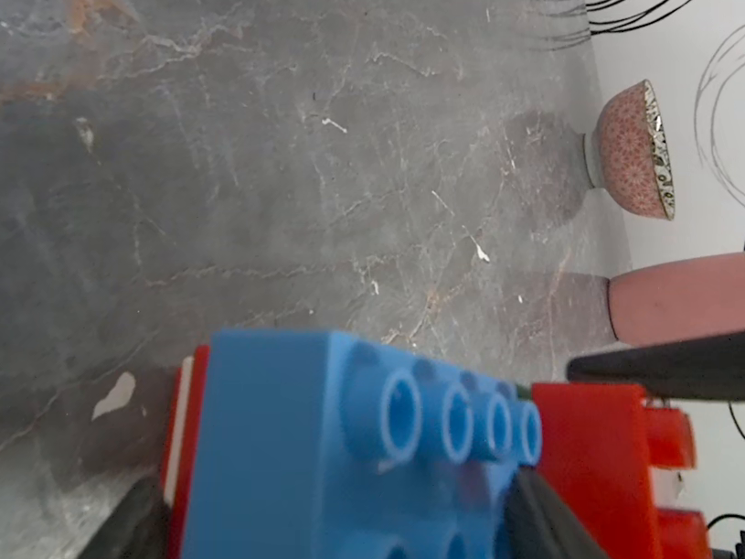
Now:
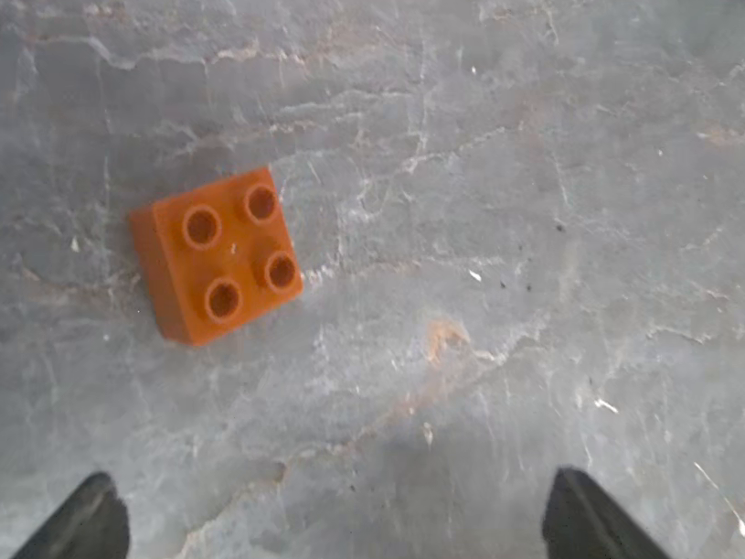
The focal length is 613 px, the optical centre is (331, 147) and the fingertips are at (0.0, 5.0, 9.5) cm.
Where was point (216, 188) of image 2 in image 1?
out of view
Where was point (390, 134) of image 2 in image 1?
out of view
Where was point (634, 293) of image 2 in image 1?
[353, 12]
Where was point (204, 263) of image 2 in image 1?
out of view
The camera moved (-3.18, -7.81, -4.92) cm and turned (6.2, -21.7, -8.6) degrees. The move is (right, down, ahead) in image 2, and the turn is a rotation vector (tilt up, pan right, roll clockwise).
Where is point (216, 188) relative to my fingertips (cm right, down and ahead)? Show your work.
In image 1: out of view, so can't triangulate
Depth by eye ~ 14.5 cm
Right of the camera = (x - centre x) * depth / focal length = (216 - 331) * 14.5 / 613 = -2.7 cm
Down from the camera = (y - centre y) * depth / focal length = (188 - 147) * 14.5 / 613 = 1.0 cm
From the fingertips = (right, down, depth) - fingertips = (-2.7, 1.0, 14.5) - (0.0, 5.0, 9.5) = (-2.7, -4.0, 5.0) cm
Between the fingers? no
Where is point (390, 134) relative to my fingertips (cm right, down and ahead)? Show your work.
In image 1: out of view, so can't triangulate
Depth by eye ~ 20.4 cm
Right of the camera = (x - centre x) * depth / focal length = (390 - 331) * 20.4 / 613 = 2.0 cm
Down from the camera = (y - centre y) * depth / focal length = (134 - 147) * 20.4 / 613 = -0.4 cm
From the fingertips = (right, down, depth) - fingertips = (2.0, -0.4, 20.4) - (0.0, 5.0, 9.5) = (2.0, -5.4, 10.9) cm
Between the fingers? no
